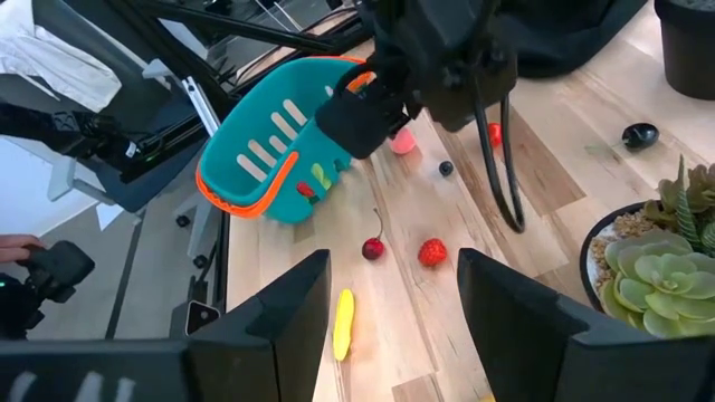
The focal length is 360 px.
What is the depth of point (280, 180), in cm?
37.3
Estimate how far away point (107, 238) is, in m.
2.526
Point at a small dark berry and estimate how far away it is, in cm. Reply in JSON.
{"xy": [445, 166], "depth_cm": 40.0}
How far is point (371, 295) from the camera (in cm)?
35.9
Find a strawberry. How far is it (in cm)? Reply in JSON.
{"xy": [432, 250], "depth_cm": 33.9}
